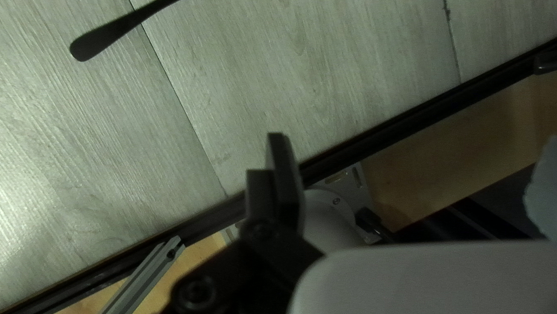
<question>how about pixel (52, 120), is it farther than 89 centimeters from the camera</question>
<answer>No</answer>
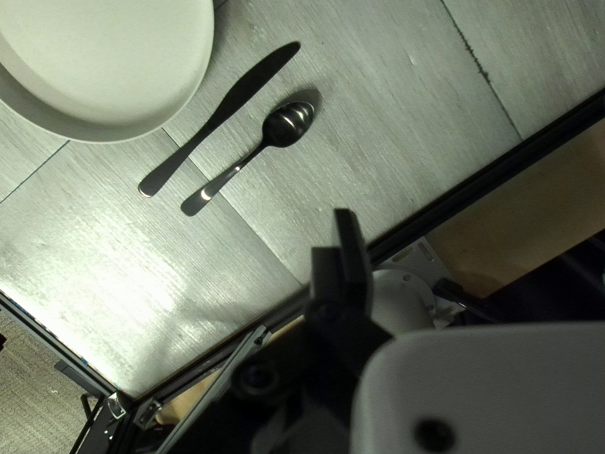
<question>how about pixel (338, 178), is it farther than 24 centimeters from the camera</question>
<answer>Yes</answer>
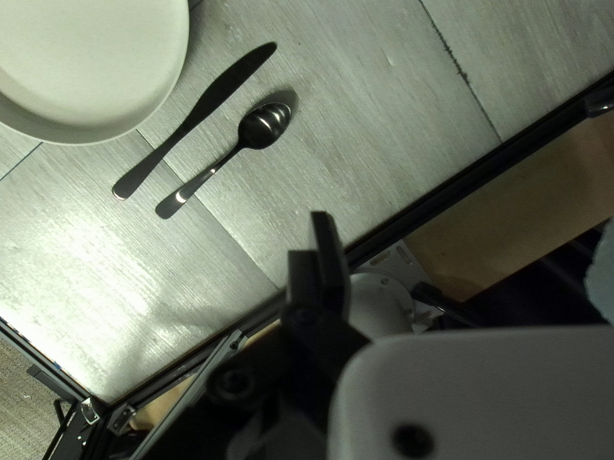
<question>how about pixel (84, 109), is it farther than 30 centimeters from the camera</question>
<answer>Yes</answer>
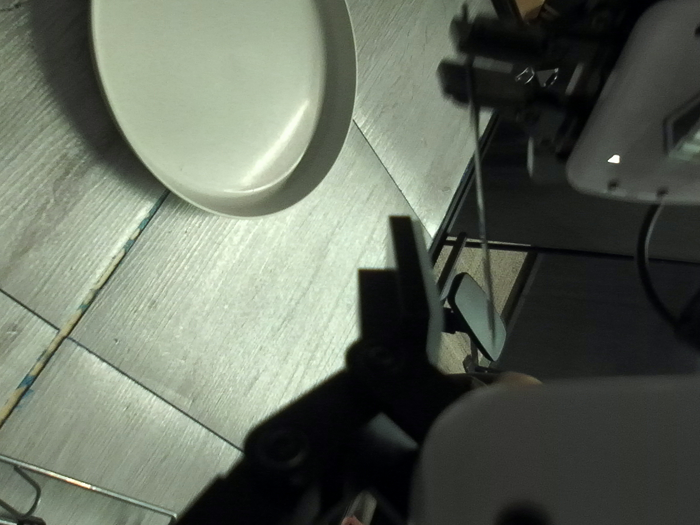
<question>how about pixel (638, 496), is it farther than 9.2 centimeters from the camera</question>
<answer>No</answer>
